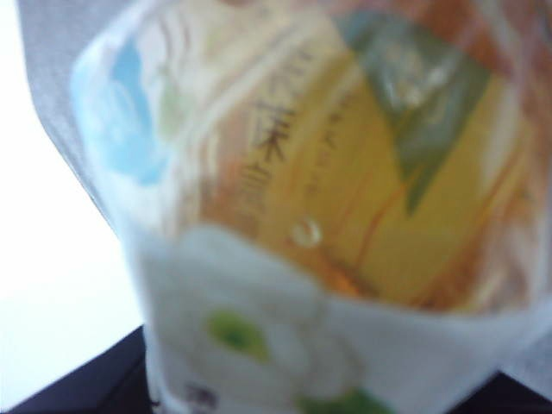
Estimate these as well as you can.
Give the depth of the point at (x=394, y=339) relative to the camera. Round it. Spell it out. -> Four inches
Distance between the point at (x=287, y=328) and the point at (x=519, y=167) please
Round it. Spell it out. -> Seven inches
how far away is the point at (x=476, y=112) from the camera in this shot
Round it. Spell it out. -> Eight inches
